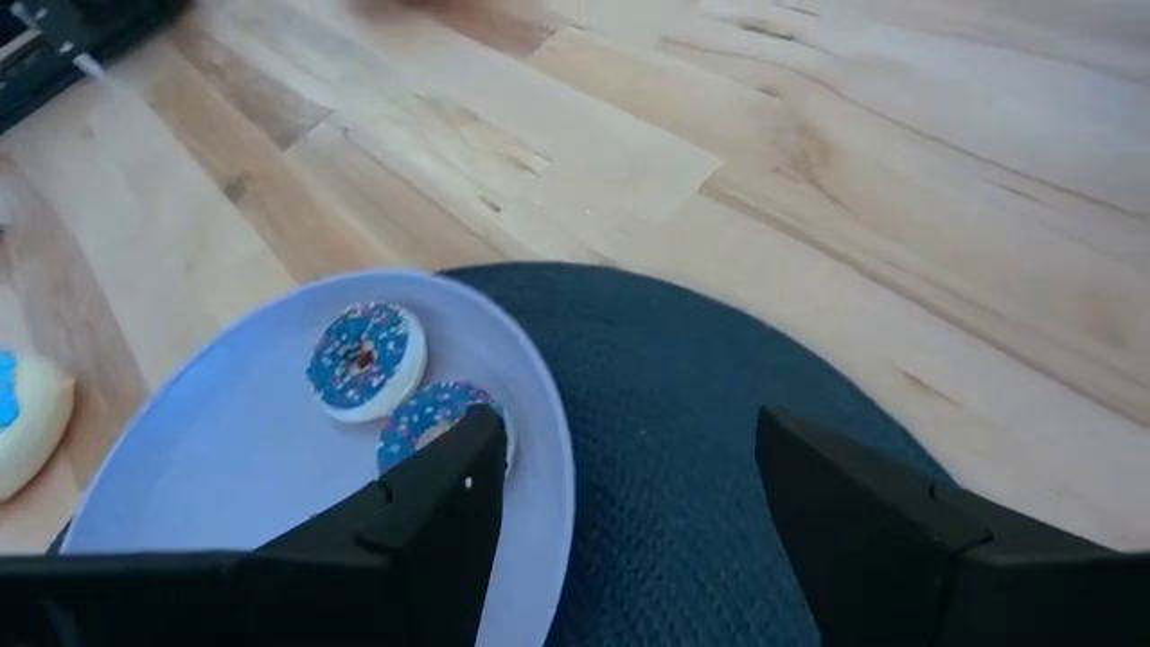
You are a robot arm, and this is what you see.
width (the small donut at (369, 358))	4.8cm.
